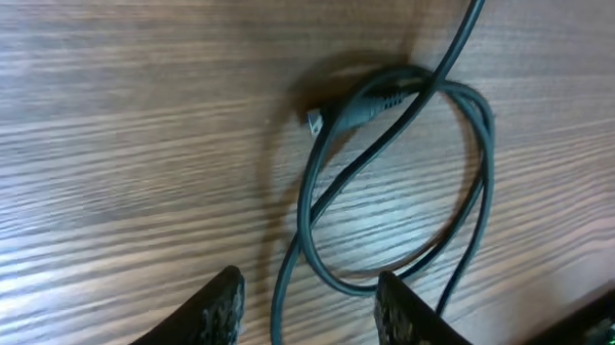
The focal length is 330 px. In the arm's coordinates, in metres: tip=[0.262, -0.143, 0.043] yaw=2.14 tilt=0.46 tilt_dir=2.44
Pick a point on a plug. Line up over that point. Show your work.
Plug: pixel (317, 120)
Going straight down, the gripper lands at: (254, 205)
Offset right in the image ≈ 0.028 m
Offset up in the image ≈ 0.037 m
Image right, in the arm's axes = (cos(yaw), sin(yaw)) = (cos(2.14), sin(2.14)) = (-0.539, 0.842)
Image up, in the arm's axes = (-sin(yaw), cos(yaw)) = (-0.842, -0.539)
Move = offset right * image right + offset up * image up = 0.028 * (-0.539, 0.842) + 0.037 * (-0.842, -0.539) = (-0.046, 0.004) m
Goal = tip + move = (0.262, -0.143) + (-0.046, 0.004) = (0.216, -0.139) m
Distance to move = sqrt((-0.046)^2 + 0.004^2) = 0.046 m
Lined up before the move (within 0.02 m)? 0.046 >= 0.02, so no
